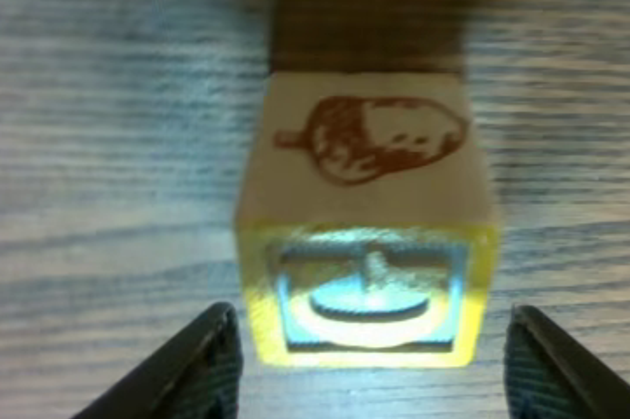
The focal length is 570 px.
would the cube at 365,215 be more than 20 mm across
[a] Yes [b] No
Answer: a
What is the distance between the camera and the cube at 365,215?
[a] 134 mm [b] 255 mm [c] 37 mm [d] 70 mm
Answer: d
